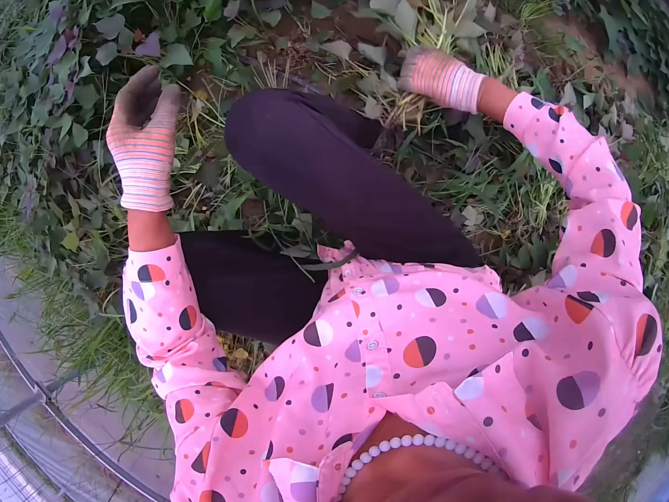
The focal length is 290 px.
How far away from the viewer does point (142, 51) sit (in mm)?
401

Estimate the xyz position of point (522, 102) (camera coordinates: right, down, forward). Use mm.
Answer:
(259, -195, 289)

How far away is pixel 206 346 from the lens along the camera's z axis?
323 millimetres

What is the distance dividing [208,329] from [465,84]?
0.503 metres

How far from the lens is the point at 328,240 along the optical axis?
2.178 ft

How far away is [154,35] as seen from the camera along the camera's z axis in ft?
1.311

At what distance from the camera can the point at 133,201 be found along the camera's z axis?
228 millimetres

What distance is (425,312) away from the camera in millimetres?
266

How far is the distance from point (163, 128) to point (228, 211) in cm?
39.9

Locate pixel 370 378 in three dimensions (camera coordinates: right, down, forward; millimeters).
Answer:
(32, 108, 230)

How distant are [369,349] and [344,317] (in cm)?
5.3

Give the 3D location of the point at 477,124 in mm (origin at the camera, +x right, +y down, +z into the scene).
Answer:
(321, -273, 535)

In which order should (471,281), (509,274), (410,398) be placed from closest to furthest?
1. (410,398)
2. (471,281)
3. (509,274)

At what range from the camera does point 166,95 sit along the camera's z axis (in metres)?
0.212

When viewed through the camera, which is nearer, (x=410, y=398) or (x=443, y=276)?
(x=410, y=398)

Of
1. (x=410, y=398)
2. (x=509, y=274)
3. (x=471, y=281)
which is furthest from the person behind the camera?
(x=509, y=274)

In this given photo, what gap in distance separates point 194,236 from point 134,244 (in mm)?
206

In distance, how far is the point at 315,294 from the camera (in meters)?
0.527

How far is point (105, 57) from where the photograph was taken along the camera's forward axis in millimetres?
385

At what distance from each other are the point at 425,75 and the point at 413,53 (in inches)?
2.08

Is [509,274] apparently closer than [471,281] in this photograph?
No

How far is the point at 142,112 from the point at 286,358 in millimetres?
327
